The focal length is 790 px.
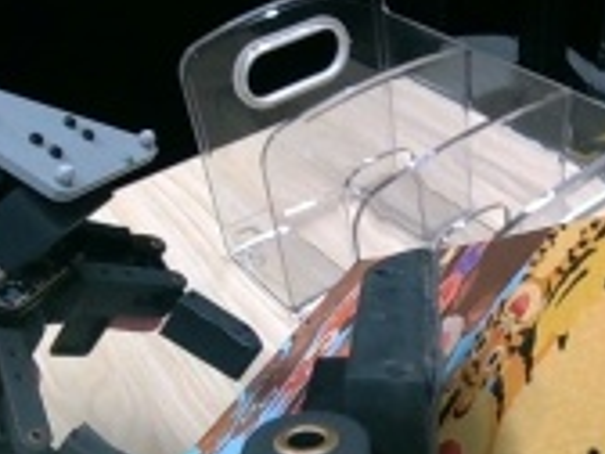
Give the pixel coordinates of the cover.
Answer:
(603, 326)

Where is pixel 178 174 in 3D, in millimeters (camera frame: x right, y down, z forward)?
(-91, -39, 620)

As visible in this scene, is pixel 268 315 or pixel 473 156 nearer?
pixel 473 156

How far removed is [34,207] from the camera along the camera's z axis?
0.265 m

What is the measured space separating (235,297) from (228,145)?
9.3 centimetres

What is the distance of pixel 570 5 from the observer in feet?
5.598

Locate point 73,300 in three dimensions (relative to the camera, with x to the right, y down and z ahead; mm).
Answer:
(-84, 28, 310)

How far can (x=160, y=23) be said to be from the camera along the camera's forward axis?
46.88 inches

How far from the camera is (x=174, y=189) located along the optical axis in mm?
606

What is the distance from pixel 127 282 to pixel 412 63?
0.253 m

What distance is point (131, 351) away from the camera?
0.472 metres

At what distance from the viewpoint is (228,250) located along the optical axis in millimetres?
523

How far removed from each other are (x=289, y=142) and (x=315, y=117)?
0.033 metres

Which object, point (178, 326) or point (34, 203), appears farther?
point (178, 326)

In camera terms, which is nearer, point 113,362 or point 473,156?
point 473,156

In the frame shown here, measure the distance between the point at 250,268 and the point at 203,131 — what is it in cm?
9.6

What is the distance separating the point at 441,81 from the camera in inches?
18.71

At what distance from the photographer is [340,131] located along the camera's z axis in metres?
0.500
